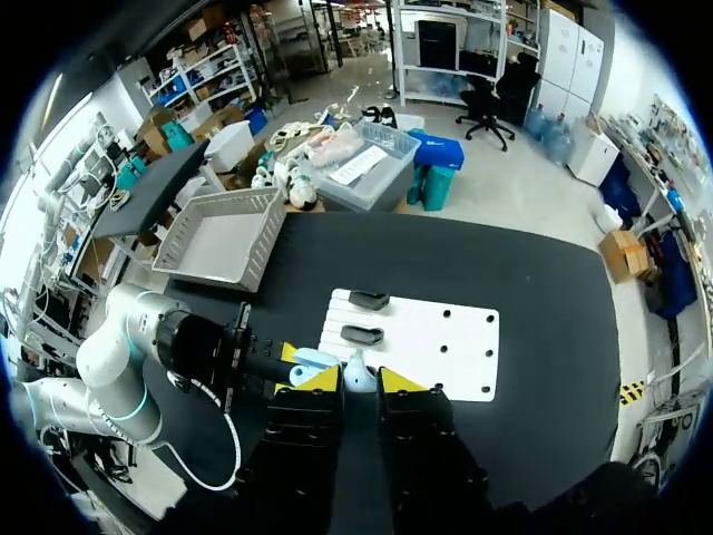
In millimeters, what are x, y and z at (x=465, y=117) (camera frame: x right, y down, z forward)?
(1133, -1777, 1938)

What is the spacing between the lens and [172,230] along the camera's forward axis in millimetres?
483

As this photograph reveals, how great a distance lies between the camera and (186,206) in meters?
0.52

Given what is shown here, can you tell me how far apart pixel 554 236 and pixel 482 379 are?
162.5 cm

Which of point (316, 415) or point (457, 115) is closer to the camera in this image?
point (316, 415)

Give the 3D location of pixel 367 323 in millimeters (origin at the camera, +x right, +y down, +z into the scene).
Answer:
(9, 73, 384)

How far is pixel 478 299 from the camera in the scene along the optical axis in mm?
386

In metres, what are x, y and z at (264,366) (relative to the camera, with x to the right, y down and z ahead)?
(-0.103, 0.092, 0.223)

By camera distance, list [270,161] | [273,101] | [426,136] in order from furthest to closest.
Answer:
[273,101], [426,136], [270,161]

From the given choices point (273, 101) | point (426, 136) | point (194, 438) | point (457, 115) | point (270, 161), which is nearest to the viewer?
point (194, 438)

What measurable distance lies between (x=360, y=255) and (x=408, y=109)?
273.4 cm

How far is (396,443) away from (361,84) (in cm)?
428.7

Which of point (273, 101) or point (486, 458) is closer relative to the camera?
point (486, 458)

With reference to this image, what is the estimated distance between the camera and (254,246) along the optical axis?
409mm

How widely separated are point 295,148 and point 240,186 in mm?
673

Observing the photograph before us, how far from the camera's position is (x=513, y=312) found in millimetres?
365

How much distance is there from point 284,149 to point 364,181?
55.9cm

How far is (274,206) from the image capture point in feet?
1.51

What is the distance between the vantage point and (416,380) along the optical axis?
332mm

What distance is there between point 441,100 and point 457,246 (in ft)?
9.32

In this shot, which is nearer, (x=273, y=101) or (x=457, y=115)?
(x=457, y=115)

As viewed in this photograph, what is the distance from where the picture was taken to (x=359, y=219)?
1.641ft

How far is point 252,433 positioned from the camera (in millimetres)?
319
